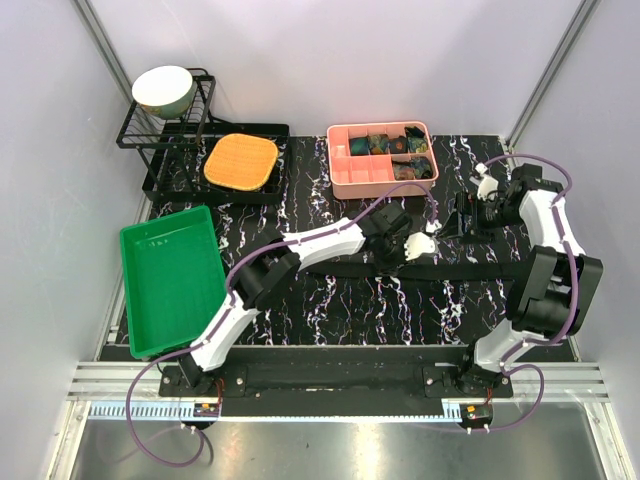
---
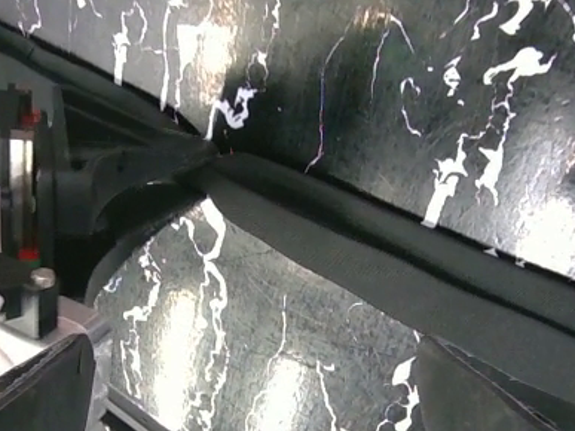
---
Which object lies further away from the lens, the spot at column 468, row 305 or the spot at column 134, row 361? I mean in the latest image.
The spot at column 134, row 361.

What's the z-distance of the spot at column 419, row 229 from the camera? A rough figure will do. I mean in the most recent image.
10 inches.

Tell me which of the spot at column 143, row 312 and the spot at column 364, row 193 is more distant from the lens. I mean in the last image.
The spot at column 143, row 312.

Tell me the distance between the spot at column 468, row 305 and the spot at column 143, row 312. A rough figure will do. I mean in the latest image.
8 inches.

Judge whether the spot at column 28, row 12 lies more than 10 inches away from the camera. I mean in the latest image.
Yes.

